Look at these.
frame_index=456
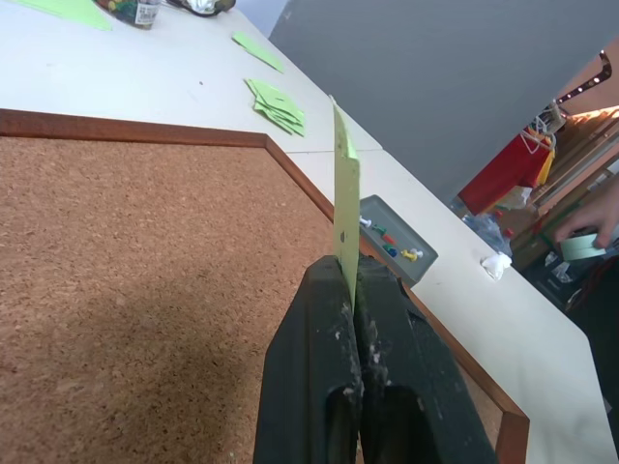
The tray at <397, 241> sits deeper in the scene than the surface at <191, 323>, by 22.8 cm.
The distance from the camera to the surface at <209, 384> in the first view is 14.3 cm.
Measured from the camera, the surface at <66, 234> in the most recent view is 15.2 cm away.
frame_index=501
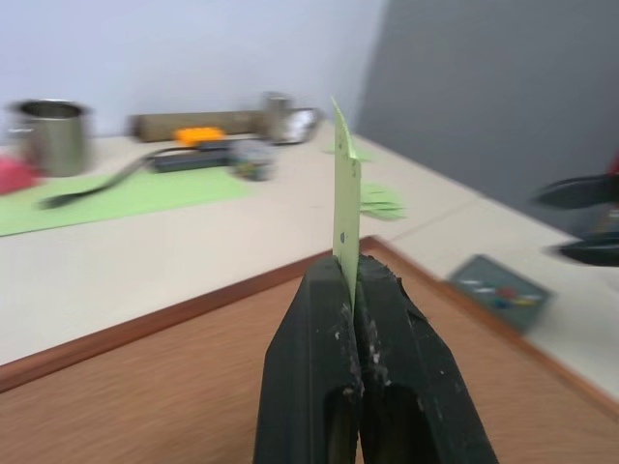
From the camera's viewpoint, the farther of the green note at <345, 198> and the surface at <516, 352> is the surface at <516, 352>.
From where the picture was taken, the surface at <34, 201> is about 40.0 cm away.
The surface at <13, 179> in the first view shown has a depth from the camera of 15.6 cm.
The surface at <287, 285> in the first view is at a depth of 21.0 cm.
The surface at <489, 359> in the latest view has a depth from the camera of 30.5 cm.
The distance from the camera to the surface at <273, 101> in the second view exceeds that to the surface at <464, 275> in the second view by 26.8 cm.
